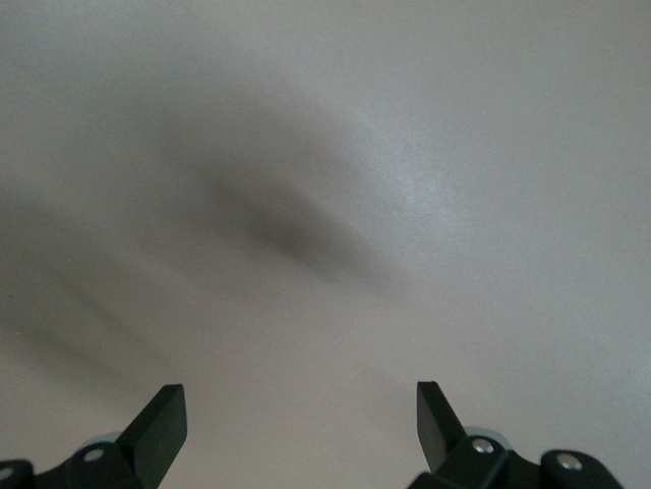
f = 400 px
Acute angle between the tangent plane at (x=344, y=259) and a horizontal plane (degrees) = 0
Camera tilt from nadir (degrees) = 13
